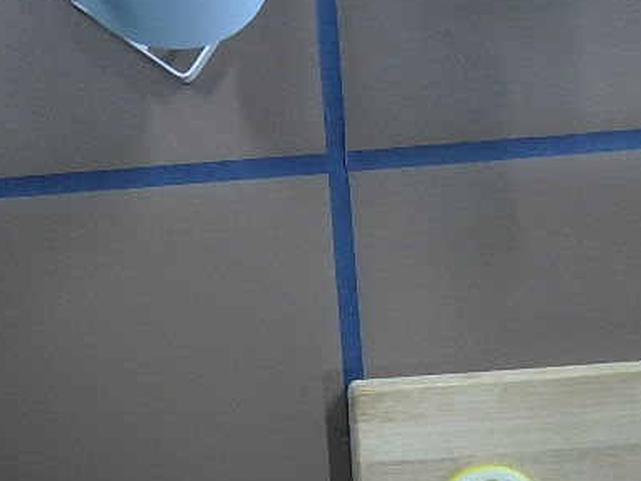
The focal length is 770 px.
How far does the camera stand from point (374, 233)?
37.7 centimetres

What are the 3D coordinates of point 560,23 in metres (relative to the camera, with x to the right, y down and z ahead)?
(0.116, -0.105, 0.384)

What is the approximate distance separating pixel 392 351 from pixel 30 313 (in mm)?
177

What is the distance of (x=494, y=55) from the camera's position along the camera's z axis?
38.2cm

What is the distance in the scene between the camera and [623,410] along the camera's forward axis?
37.0 centimetres

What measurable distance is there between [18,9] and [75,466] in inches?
8.82

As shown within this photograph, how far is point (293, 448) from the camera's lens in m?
0.374

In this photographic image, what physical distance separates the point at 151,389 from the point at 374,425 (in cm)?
10.9

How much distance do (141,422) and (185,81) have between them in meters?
0.167

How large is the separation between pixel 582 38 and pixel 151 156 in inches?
8.55

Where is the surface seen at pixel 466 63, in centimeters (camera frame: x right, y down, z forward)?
(7.1, -8.6, 38.1)

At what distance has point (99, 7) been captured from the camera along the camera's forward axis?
27.0cm

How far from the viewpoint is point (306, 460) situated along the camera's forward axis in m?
0.374

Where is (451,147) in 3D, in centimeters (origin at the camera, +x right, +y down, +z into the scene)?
(6.4, -4.5, 38.0)

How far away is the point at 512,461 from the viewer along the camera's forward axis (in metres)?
0.367

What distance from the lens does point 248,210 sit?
37.3 cm

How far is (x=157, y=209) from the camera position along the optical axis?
14.56 inches

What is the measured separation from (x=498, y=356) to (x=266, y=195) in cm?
13.7
